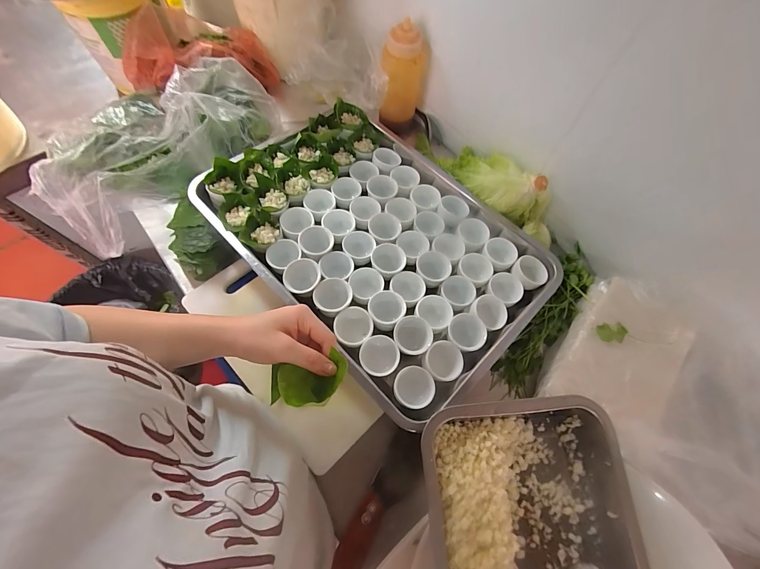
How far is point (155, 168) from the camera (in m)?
0.470
